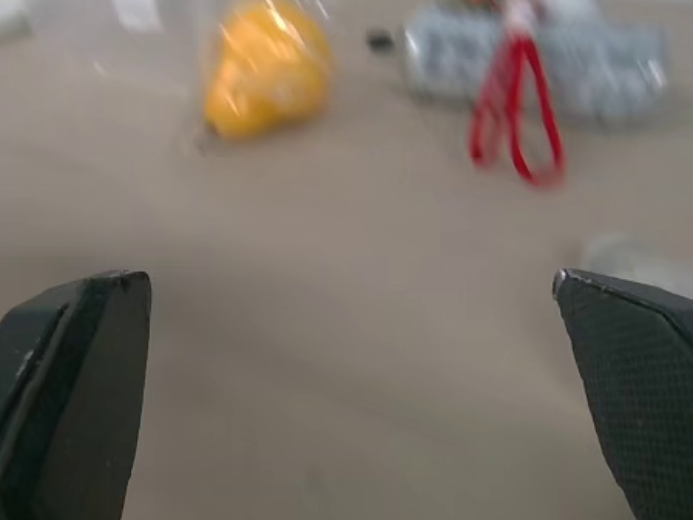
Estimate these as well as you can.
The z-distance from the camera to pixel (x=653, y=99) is 34.9 cm.
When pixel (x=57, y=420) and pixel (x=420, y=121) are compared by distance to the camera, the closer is pixel (x=57, y=420).
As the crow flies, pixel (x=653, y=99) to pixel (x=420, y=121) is 13.0 cm.
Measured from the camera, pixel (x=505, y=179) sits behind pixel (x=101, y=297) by 26.0 cm.
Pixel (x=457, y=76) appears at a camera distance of 38.1 cm.
